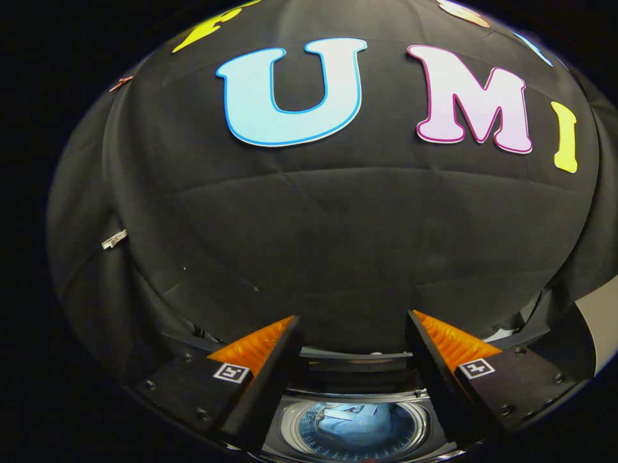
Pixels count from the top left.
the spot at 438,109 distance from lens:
283 mm
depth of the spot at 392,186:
382 mm
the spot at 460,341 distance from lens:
74 mm
